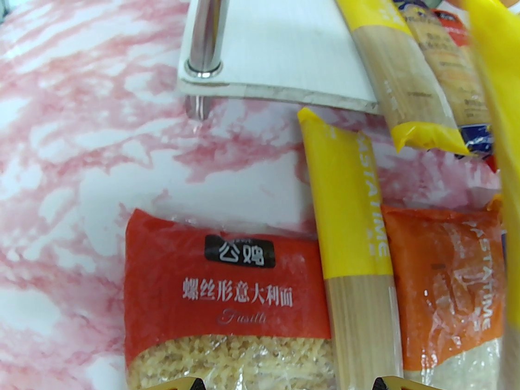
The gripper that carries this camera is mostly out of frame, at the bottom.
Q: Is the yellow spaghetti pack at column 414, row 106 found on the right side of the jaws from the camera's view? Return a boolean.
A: true
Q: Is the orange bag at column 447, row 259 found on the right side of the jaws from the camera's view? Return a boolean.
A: true
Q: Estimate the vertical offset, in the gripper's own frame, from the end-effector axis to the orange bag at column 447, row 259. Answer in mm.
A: down by 52mm
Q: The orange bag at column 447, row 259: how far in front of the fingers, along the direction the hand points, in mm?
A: around 154mm
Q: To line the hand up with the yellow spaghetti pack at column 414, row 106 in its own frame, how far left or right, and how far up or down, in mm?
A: right by 120mm / up by 77mm
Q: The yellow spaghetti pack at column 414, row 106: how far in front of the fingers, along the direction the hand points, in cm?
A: around 19cm
